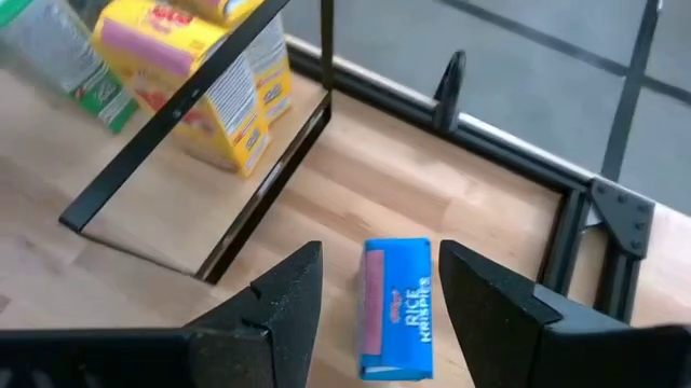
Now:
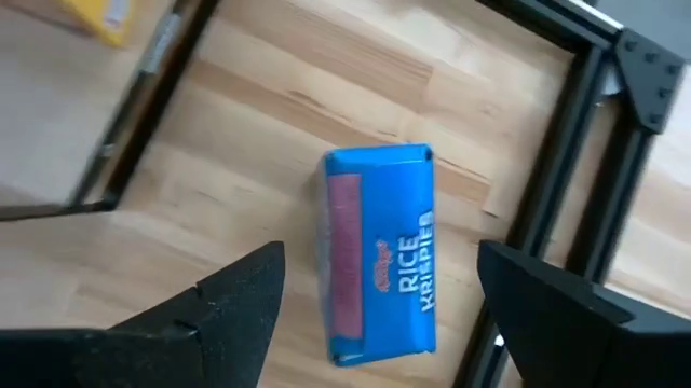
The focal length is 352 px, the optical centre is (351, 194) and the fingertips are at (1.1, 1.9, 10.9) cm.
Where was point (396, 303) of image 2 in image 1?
[404, 332]
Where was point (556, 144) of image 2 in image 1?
[552, 261]
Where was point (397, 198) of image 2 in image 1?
[406, 265]
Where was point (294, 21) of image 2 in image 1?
[351, 168]
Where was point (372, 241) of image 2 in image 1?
[390, 290]
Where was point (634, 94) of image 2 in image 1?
[612, 225]
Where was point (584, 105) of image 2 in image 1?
[571, 232]
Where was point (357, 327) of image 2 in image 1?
[378, 346]
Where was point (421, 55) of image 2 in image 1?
[441, 193]
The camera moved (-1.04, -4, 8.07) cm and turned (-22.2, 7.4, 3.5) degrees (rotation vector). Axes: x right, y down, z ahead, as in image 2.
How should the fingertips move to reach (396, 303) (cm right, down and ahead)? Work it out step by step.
In image 1: (404, 332)
Lens distortion: small
Corrected for the turn = (404, 332) rotated by (22.2, -7.4, -3.5) degrees = (359, 187)
Shift in y = 187 − 303 = -116 px
Pixels from centre = 187 − 194 = -7 px
Depth = (focal length × move down − pixels from centre × move ahead) ÷ shift = (352 × (-4) − (-7) × 8.07) ÷ (-116) = (-1408 − (-56.49)) ÷ (-116) = -1351.51 ÷ (-116) = 11.7 cm
Right of the camera = (x − centre x) × depth ÷ focal length = (396 − 351) × 11.7 ÷ 352 = 1.5 cm
Down from the camera = (y − centre y) × depth ÷ focal length = (303 − 194) × 11.7 ÷ 352 = 3.6 cm
From the fingertips = (right, down, depth) − fingertips = (1.5, 3.6, 11.7) − (1.1, 1.9, 10.9) = (0.4, 1.7, 0.8) cm
Between the fingers? no
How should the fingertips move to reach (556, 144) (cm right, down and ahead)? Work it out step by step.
In image 1: (552, 261)
Lens distortion: small
Corrected for the turn = (552, 261) rotated by (22.2, -7.4, -3.5) degrees = (496, 112)
Shift in x = 496 − 556 = -60 px
Pixels from centre = 496 − 351 = 145 px
Depth = (focal length × move right − pixels from centre × move ahead) ÷ shift = (352 × (-1.04) − 145 × 8.07) ÷ (-60) = (-366.08 − 1170.15) ÷ (-60) = -1536.23 ÷ (-60) = 25.6 cm
Right of the camera = (x − centre x) × depth ÷ focal length = (556 − 351) × 25.6 ÷ 352 = 14.9 cm
Down from the camera = (y − centre y) × depth ÷ focal length = (144 − 194) × 25.6 ÷ 352 = -3.6 cm
From the fingertips = (right, down, depth) − fingertips = (14.9, -3.6, 25.6) − (1.1, 1.9, 10.9) = (13.8, -5.5, 14.7) cm
Between the fingers? no
